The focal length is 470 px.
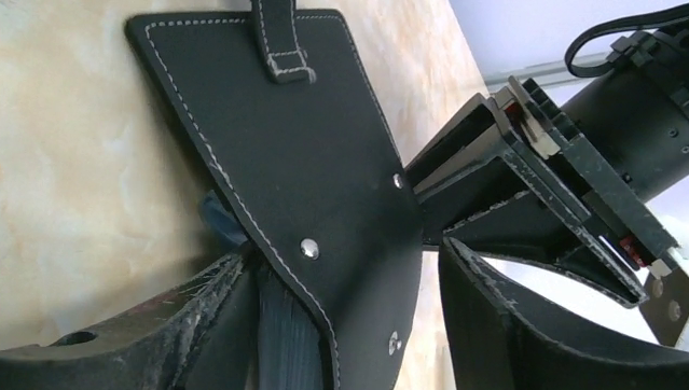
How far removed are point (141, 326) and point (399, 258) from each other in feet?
0.39

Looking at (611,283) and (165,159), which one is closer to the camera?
(165,159)

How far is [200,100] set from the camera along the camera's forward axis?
0.13 meters

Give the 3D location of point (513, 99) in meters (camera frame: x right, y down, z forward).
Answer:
(0.074, -0.042, 0.200)

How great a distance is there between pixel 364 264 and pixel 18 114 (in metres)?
0.11

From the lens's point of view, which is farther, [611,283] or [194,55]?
[611,283]

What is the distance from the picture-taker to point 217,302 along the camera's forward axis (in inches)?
3.90

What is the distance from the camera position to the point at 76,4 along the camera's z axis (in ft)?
0.36

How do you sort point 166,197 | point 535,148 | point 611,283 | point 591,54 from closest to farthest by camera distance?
point 166,197
point 535,148
point 611,283
point 591,54

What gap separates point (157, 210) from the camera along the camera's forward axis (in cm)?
12.8

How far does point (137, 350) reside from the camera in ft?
0.22

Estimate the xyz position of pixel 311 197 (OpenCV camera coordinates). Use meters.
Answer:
(-0.010, 0.001, 0.150)

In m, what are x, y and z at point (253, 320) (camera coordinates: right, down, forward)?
(-0.025, 0.035, 0.131)

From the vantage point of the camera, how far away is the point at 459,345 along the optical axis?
0.373ft

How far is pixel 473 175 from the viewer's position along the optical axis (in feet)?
0.64

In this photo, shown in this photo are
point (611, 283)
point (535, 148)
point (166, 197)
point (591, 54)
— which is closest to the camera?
point (166, 197)

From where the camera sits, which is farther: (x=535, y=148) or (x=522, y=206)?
(x=522, y=206)

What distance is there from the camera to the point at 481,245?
21.0 cm

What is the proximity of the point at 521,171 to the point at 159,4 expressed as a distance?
13.7 cm

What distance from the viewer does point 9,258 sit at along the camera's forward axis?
9.4cm

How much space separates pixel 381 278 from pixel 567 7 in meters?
0.58

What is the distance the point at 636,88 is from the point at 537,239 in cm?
7.4
